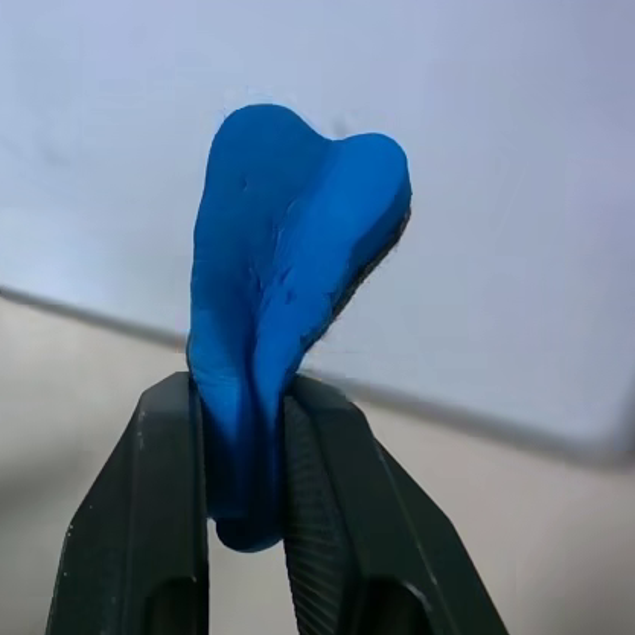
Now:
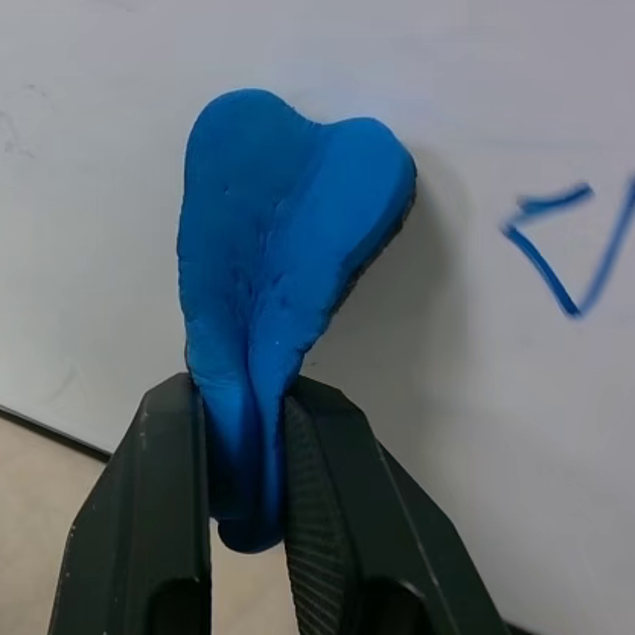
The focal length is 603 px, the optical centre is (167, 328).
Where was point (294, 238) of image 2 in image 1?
moved
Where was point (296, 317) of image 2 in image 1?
moved
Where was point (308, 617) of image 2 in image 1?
on the gripper
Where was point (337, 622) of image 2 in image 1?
on the gripper
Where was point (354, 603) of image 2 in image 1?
on the gripper
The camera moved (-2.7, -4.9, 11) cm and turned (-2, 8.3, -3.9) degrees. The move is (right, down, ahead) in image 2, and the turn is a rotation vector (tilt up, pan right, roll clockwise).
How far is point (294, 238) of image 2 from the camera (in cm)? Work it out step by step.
Same point in image 1: it moved, so can't triangulate
Depth by eye ≈ 9.3 cm
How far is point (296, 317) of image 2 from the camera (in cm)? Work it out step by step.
Same point in image 1: it moved, so can't triangulate
Depth by eye ≈ 8.9 cm
